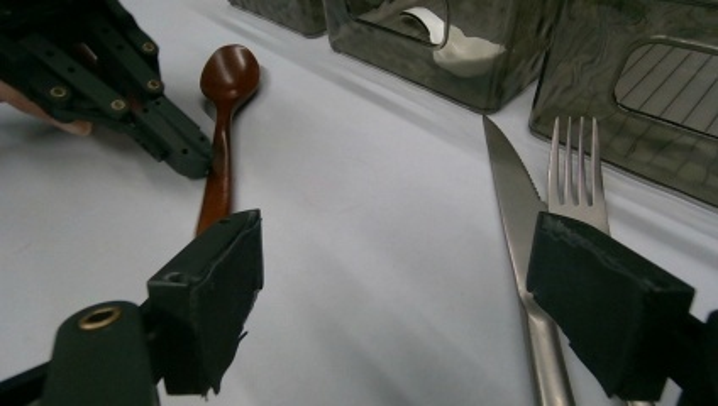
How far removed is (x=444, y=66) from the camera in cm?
21.4

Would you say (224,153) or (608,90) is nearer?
(608,90)

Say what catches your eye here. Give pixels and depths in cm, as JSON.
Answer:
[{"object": "spoon", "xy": [226, 75], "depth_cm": 24.9}, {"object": "steel knife", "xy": [507, 195], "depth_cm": 17.0}]

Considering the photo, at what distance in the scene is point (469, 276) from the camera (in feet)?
0.482

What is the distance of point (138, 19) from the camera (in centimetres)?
39.2

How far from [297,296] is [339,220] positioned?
1.64 inches

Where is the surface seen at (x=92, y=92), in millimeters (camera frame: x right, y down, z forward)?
(-129, -54, 177)

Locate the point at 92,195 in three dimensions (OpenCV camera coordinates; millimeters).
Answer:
(-151, -4, 208)

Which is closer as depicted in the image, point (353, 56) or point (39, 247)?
point (39, 247)

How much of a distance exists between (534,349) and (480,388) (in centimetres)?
2.3

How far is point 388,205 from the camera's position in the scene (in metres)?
0.177

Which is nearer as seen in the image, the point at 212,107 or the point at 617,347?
the point at 617,347

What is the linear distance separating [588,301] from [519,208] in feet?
0.307

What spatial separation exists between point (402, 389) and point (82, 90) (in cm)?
19.4

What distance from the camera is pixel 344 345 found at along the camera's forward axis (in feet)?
0.441

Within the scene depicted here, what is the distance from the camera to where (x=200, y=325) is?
6.4cm

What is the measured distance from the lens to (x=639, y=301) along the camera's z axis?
6.3 cm

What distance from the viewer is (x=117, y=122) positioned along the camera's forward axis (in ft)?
0.604
